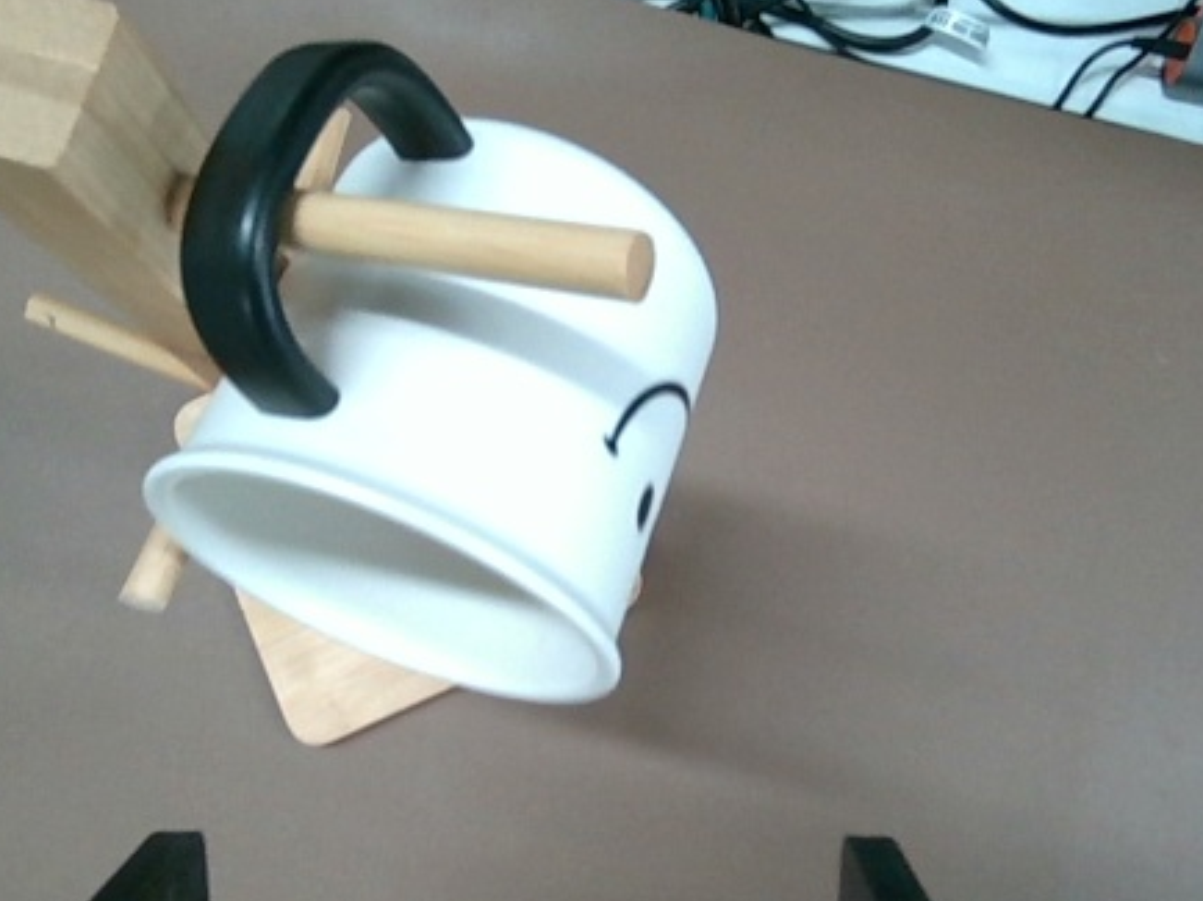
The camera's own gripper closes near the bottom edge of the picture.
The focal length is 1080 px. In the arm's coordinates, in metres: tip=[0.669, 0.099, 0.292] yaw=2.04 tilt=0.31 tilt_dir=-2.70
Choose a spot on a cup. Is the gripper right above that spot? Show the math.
Cup: pixel (458, 461)
Spot straight below the gripper: (565, 789)
Offset right in the picture ≈ -0.010 m
Offset up in the picture ≈ 0.069 m
Picture right, in the arm's axes = (cos(yaw), sin(yaw)) = (cos(2.04), sin(2.04)) = (-0.452, 0.892)
Picture up, in the arm's axes = (-sin(yaw), cos(yaw)) = (-0.892, -0.452)
Move = offset right × picture right + offset up × picture up = -0.010 × (-0.452, 0.892) + 0.069 × (-0.892, -0.452) = (-0.057, -0.040) m
Goal = tip + move = (0.669, 0.099) + (-0.057, -0.040) = (0.612, 0.059) m
Distance to move = √((-0.057)² + (-0.040)²) = 0.070 m
Lined up (within 0.02 m)? 0.070 ≥ 0.02, so no
